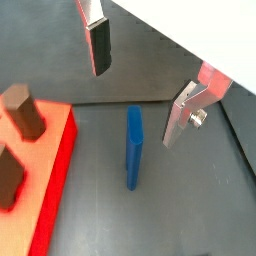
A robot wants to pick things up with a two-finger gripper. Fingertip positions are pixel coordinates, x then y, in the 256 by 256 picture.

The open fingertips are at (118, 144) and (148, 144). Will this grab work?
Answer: Yes

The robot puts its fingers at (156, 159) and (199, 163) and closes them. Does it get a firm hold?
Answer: No

